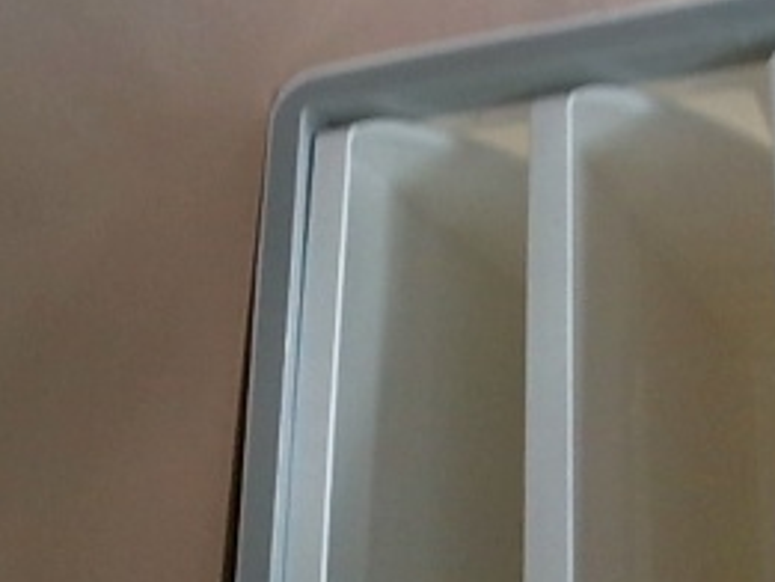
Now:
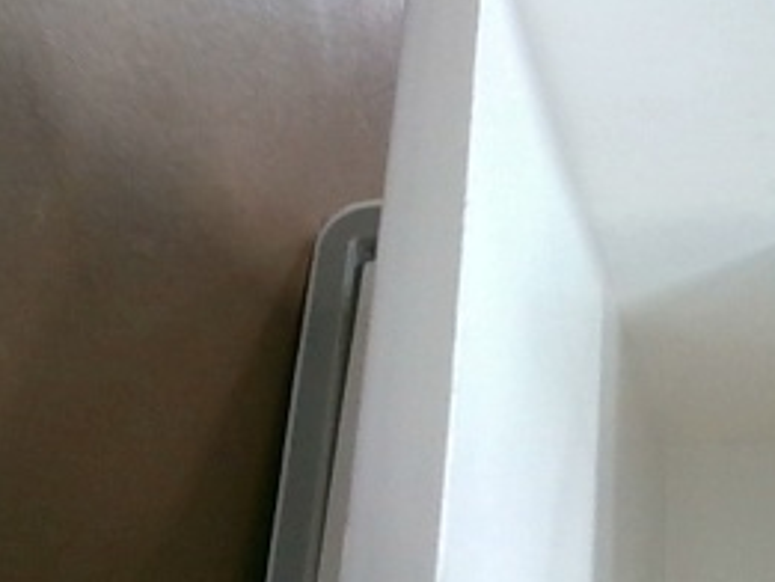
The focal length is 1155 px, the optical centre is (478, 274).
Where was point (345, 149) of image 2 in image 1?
[292, 13]
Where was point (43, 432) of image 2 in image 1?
out of view
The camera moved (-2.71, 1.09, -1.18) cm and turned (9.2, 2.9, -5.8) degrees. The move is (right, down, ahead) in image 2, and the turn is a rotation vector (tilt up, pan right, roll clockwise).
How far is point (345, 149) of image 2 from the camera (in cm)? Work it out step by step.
In image 1: (292, 13)
Lens distortion: small
Without the rotation = (292, 13) rotated by (-9.2, -2.9, 5.8) degrees = (254, 181)
Parallax in x = 254 - 345 = -91 px
Pixels from centre = 254 - 478 = -224 px
Depth = (focal length * move right - pixels from centre * move ahead) / parallax = (1155 * (-2.71) - (-224) * (-1.18)) / (-91) = (-3130.05 - 264.32) / (-91) = -3394.37 / (-91) = 37.3 cm
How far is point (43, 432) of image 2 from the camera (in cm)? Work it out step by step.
In image 1: out of view, so can't triangulate
Depth by eye: about 22.9 cm
